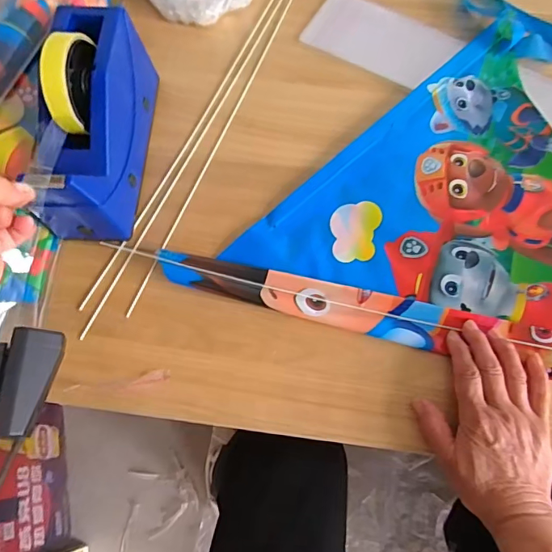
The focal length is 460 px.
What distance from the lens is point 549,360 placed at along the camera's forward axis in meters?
0.391

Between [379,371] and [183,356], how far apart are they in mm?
178

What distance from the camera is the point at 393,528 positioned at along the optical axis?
31.15 inches

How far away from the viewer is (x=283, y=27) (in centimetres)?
55.0

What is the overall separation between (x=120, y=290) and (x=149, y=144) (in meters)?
0.162

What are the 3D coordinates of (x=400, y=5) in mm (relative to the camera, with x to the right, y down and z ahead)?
(154, -331, 550)

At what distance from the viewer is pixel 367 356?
0.403 metres

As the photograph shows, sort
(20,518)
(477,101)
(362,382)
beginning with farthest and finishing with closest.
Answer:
(20,518), (477,101), (362,382)

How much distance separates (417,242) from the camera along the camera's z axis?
44.2cm

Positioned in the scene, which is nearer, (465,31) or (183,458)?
(465,31)

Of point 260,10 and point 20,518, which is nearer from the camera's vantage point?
point 260,10

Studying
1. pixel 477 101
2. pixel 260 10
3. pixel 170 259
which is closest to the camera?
pixel 170 259

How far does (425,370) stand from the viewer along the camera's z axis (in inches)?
15.59

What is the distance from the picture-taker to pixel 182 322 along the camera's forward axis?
43.6cm

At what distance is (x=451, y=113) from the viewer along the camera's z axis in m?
0.488

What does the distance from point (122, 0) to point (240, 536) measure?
0.615m

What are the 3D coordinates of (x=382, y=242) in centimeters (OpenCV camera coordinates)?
(10.7, -3.2, 44.5)

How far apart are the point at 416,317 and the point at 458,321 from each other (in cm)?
3.9

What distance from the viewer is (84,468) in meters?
0.881

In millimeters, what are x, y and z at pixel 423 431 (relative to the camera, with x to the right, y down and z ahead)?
(125, 132, 374)

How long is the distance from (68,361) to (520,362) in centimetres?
40.0

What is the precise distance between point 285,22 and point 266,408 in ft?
1.469

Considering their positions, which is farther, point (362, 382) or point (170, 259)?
point (170, 259)
